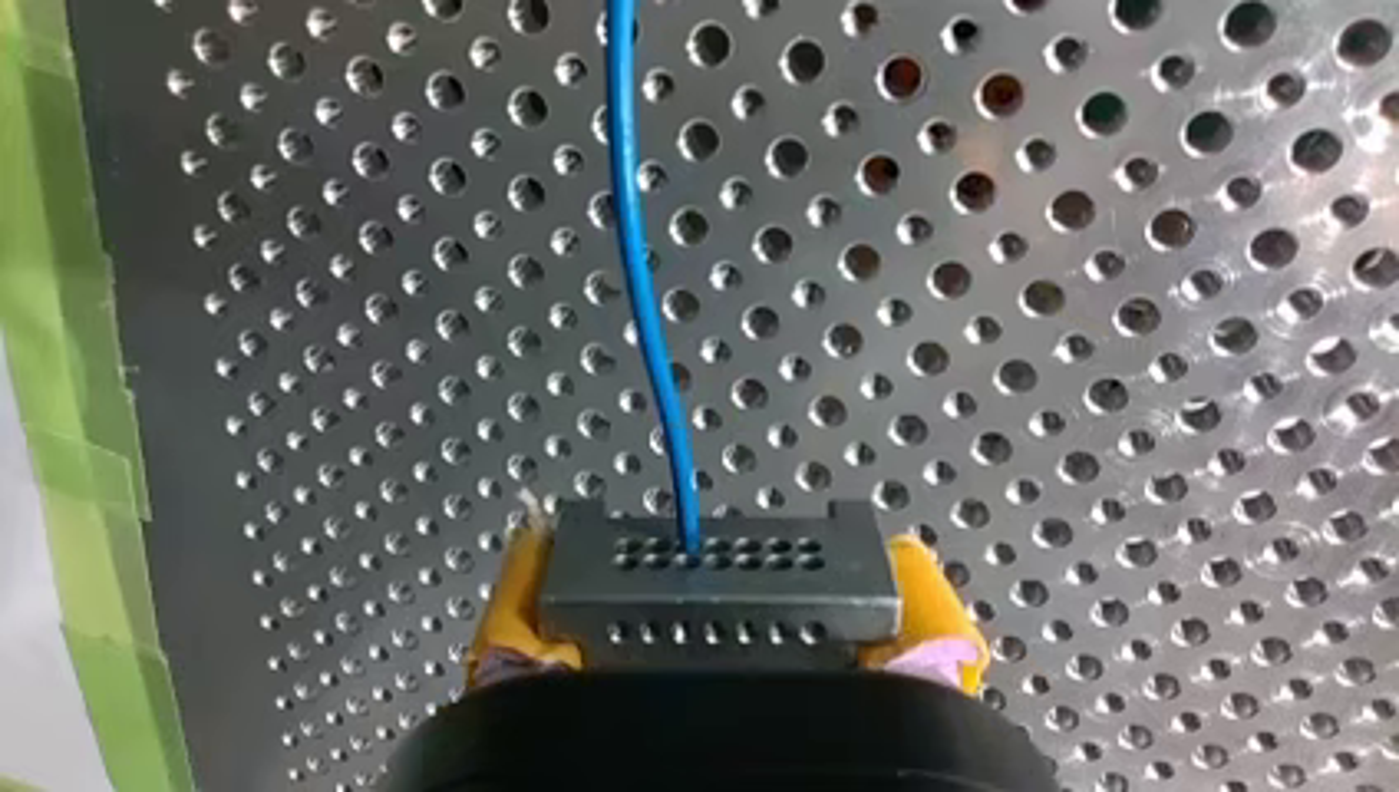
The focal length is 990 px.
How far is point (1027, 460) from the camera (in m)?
0.24
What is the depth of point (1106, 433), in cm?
23.2
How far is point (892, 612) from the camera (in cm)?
11.2
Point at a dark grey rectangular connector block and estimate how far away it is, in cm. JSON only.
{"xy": [783, 595], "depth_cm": 11.2}
